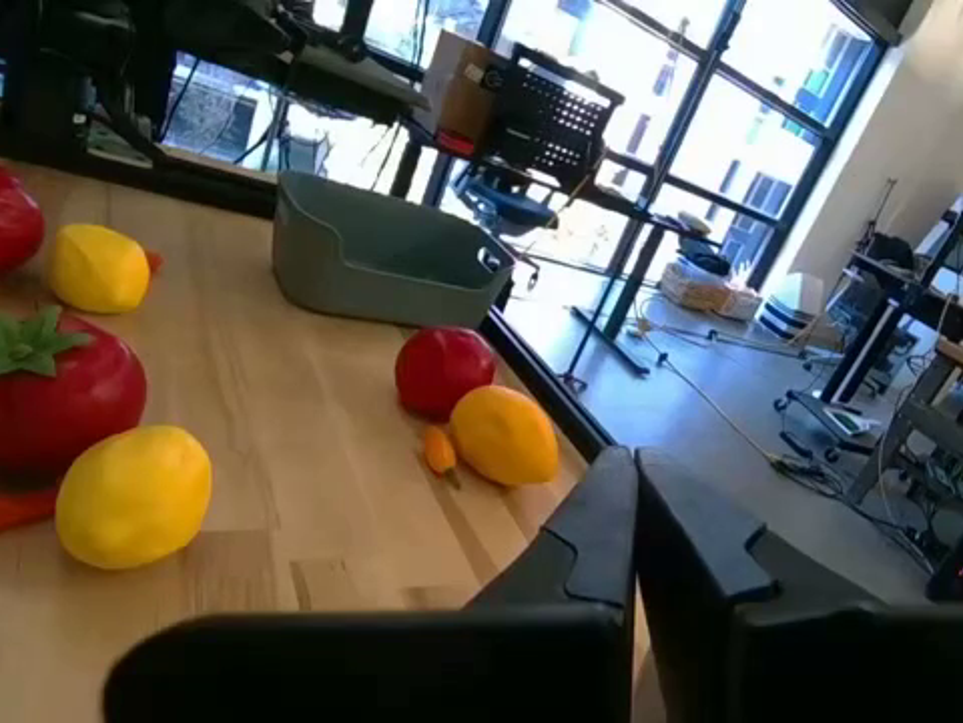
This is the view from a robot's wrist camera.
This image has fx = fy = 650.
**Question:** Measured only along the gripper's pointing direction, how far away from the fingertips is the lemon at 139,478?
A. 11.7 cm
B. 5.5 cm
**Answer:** A

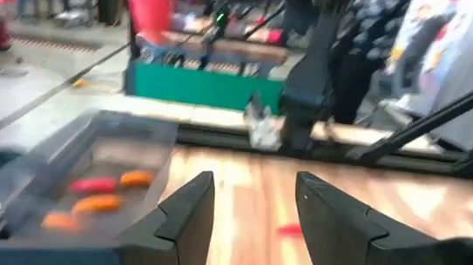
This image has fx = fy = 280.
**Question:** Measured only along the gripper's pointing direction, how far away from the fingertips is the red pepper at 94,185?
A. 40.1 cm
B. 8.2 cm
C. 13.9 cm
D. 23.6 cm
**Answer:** D

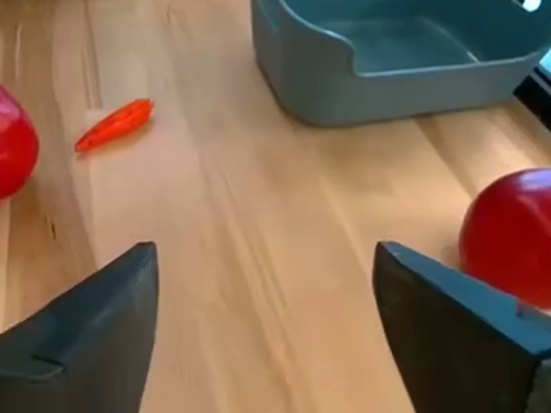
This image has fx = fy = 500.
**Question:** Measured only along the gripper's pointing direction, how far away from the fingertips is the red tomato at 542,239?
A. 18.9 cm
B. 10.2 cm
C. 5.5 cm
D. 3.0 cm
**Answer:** B

